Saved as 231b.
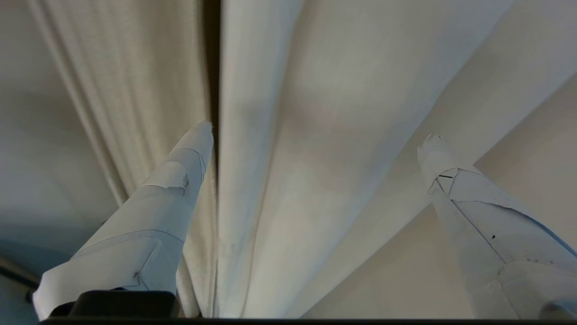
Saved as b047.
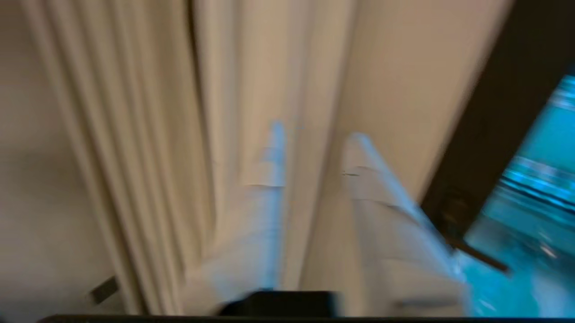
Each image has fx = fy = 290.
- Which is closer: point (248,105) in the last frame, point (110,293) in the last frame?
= point (248,105) in the last frame
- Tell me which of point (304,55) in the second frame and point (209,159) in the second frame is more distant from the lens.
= point (209,159) in the second frame
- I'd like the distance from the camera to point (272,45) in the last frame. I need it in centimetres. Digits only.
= 39.7
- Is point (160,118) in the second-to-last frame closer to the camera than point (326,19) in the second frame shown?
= yes
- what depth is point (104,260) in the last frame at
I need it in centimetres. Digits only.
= 101.2
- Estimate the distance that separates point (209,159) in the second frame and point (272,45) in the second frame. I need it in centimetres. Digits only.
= 24.4
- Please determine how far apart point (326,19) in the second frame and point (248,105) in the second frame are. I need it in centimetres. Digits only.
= 16.3
